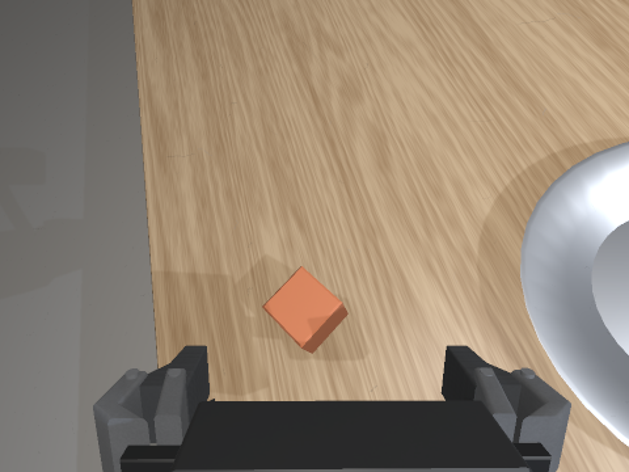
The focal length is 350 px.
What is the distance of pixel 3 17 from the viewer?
1.972m

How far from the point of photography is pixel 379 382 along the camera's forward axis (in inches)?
8.34

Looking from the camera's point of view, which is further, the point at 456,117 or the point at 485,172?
the point at 456,117

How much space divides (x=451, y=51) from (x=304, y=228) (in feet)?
0.668

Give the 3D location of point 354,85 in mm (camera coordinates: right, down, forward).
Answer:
(35, -133, 312)

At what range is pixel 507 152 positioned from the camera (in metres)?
0.257

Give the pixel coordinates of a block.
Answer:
(305, 310)

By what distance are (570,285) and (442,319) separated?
0.074 m

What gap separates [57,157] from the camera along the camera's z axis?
139.6cm

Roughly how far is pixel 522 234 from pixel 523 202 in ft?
0.077

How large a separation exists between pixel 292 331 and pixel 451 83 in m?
0.239

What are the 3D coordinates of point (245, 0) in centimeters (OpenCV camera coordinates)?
(-7.8, -26.6, 39.6)

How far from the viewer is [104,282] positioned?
43.68 inches

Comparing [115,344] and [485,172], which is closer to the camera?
[485,172]

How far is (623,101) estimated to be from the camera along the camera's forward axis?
255 mm

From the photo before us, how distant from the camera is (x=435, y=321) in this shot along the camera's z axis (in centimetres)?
21.9

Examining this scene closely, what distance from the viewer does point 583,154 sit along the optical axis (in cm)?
24.5
